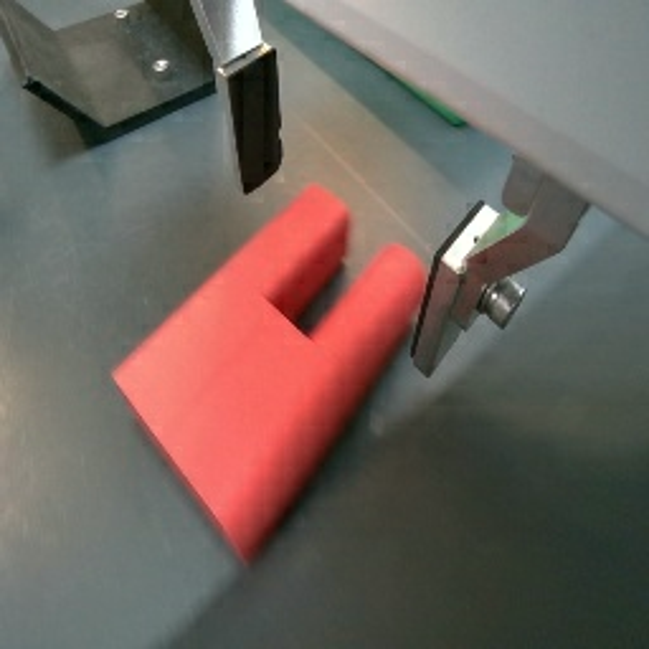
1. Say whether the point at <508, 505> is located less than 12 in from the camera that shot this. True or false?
True.
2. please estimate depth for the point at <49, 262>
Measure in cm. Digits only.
18.6
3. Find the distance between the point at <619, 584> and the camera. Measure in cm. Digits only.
12.0
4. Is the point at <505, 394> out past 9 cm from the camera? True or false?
True.
